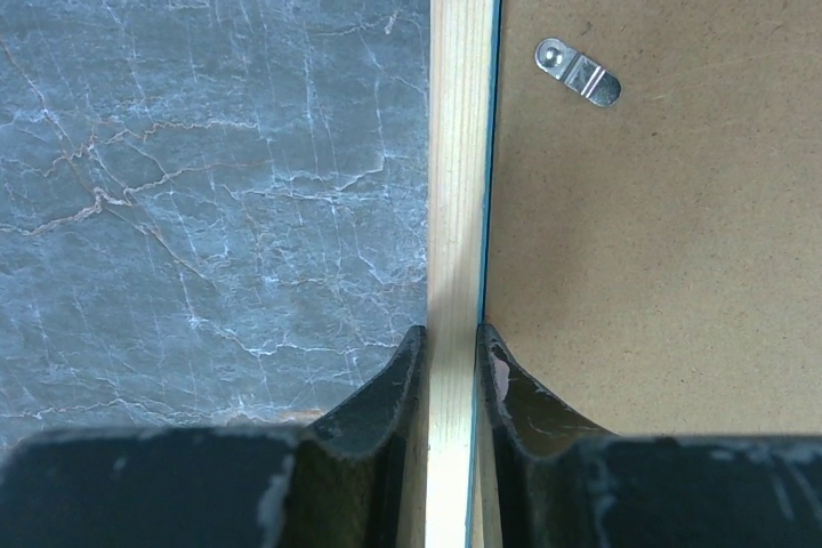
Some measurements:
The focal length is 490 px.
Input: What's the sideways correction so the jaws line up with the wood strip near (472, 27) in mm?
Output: 5 millimetres right
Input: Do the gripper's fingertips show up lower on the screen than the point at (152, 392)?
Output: no
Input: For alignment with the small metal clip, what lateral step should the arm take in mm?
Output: 28 millimetres right
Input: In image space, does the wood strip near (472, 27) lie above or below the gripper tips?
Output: above
